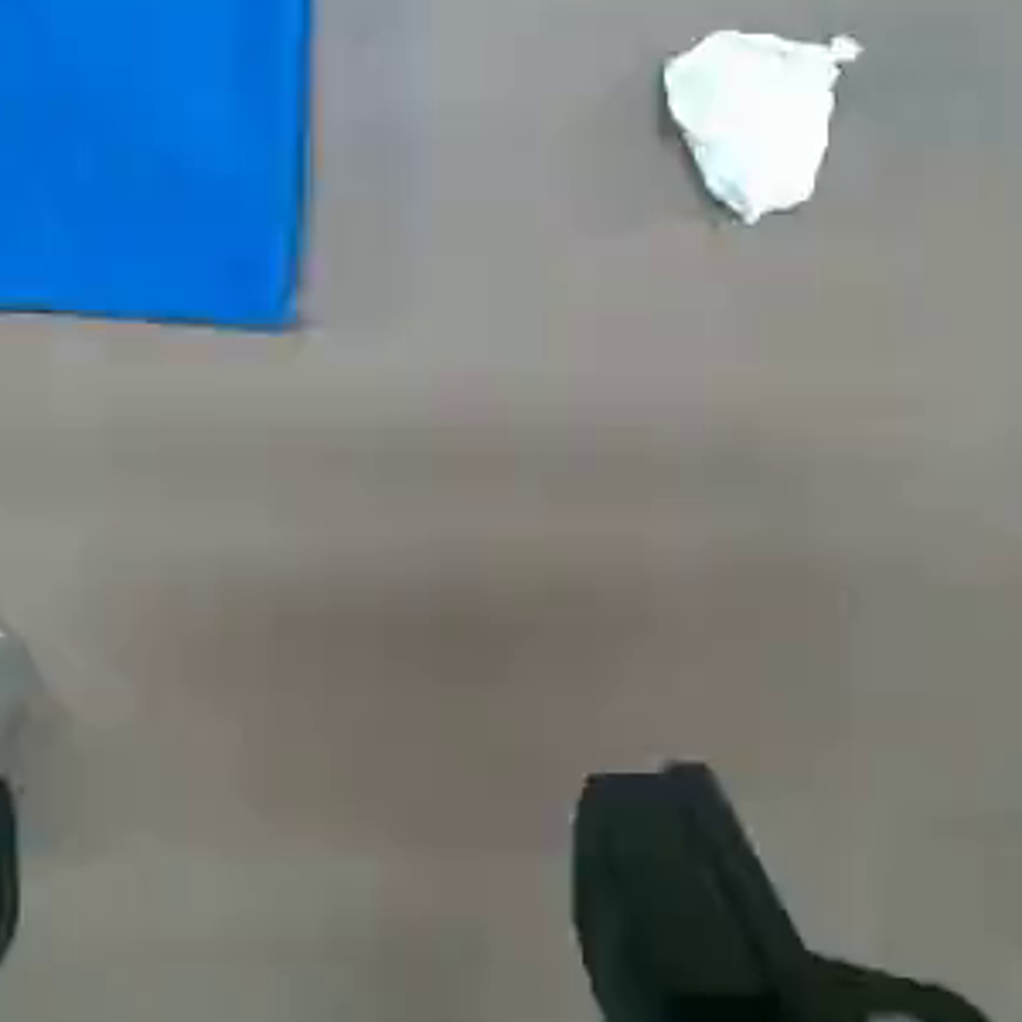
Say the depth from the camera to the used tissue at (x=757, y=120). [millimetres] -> 549
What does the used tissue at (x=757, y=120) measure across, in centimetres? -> 6.7
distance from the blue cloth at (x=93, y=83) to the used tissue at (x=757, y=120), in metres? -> 0.277
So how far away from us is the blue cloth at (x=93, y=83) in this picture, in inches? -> 21.5
